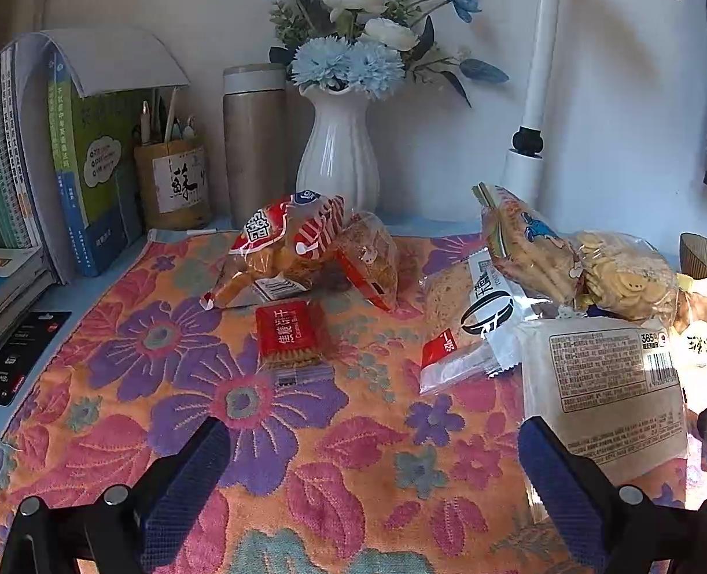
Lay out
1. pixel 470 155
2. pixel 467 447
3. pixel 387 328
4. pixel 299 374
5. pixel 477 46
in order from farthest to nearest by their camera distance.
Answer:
pixel 470 155
pixel 477 46
pixel 387 328
pixel 299 374
pixel 467 447

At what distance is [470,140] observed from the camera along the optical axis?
42.3cm

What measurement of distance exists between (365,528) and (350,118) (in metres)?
0.352

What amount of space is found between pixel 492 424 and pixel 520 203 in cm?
13.8

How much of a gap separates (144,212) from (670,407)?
0.554m

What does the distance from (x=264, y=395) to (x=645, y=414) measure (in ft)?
0.721

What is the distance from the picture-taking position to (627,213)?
44.6 cm

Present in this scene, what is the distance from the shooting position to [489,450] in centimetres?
16.6

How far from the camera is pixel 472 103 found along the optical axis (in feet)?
1.302

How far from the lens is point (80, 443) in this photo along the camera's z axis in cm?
15.0

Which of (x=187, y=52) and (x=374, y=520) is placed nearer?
(x=374, y=520)

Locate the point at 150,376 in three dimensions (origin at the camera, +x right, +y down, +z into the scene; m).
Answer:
(-0.135, 0.056, 0.204)

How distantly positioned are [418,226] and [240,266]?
0.271 m

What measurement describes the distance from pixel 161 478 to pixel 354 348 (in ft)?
0.573

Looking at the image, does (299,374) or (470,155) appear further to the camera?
(470,155)

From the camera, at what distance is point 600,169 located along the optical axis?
0.418 metres

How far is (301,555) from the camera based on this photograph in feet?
0.387

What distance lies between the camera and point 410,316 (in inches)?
10.56

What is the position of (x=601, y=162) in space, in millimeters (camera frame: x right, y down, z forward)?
(359, -195, 412)

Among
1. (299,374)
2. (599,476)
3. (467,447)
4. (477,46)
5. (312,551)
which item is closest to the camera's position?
(599,476)

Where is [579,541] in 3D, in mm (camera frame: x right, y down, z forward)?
(52, 58, 54)

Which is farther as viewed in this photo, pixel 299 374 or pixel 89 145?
pixel 89 145

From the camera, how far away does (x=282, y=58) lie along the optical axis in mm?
353
